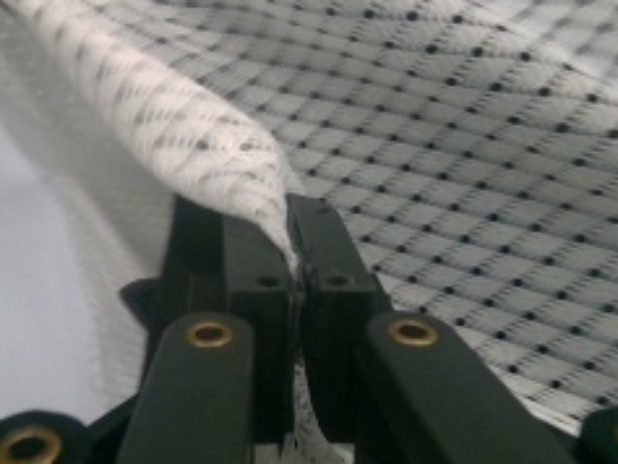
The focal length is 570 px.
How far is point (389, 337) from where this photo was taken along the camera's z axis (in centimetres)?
7.1

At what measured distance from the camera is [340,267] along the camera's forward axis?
0.086m

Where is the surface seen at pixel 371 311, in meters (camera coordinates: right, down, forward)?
(0.008, 0.011, 0.081)

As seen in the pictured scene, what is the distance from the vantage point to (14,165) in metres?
0.266

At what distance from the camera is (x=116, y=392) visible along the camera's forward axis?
0.210m

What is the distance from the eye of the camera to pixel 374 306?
81mm

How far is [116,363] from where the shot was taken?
21.8cm

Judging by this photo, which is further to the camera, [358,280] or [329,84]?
[329,84]

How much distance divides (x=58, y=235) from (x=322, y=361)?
8.00 inches

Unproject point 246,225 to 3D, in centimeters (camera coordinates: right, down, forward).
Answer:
(-1.1, -0.1, 9.7)

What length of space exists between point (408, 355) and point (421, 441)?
1.2cm

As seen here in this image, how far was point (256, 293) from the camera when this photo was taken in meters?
0.079

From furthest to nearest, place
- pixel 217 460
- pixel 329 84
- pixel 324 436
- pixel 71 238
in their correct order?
pixel 71 238
pixel 329 84
pixel 324 436
pixel 217 460

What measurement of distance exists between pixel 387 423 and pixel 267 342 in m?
0.020

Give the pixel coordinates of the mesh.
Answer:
[251,170]

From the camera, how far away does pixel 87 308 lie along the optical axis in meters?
0.228

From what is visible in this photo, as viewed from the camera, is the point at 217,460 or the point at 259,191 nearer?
the point at 217,460

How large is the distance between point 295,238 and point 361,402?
0.031m
